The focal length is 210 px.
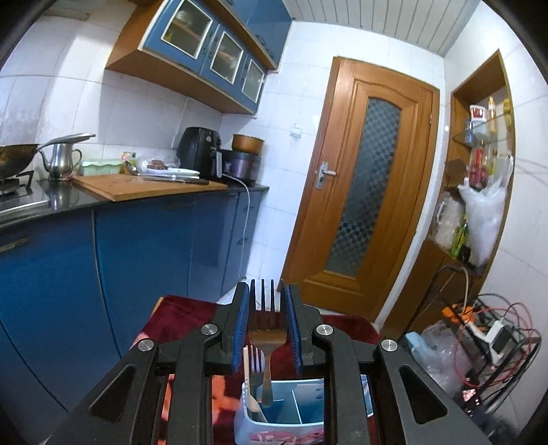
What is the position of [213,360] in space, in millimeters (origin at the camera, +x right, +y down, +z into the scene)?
(-20, 46, 65)

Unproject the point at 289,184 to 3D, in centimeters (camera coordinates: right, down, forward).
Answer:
(14.2, -35.9, 149.1)

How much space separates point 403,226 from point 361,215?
331 millimetres

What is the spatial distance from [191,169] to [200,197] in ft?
0.90

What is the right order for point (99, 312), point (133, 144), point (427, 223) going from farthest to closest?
1. point (427, 223)
2. point (133, 144)
3. point (99, 312)

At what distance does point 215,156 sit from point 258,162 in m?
0.39

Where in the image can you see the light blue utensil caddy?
(284, 424)

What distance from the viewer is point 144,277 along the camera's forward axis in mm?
662

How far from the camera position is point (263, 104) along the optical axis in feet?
4.60

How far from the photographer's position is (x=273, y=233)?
1.61m

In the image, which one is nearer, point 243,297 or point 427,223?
point 243,297

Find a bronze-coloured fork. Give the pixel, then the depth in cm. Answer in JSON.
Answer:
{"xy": [265, 329], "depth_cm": 10.8}

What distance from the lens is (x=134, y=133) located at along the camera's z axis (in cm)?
86.4

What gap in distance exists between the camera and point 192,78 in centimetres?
77.5

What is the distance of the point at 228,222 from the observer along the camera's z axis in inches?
46.68

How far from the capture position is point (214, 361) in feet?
0.21

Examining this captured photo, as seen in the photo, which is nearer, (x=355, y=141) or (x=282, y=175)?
(x=355, y=141)

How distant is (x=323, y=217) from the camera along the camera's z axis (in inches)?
54.57

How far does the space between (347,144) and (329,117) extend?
0.703ft
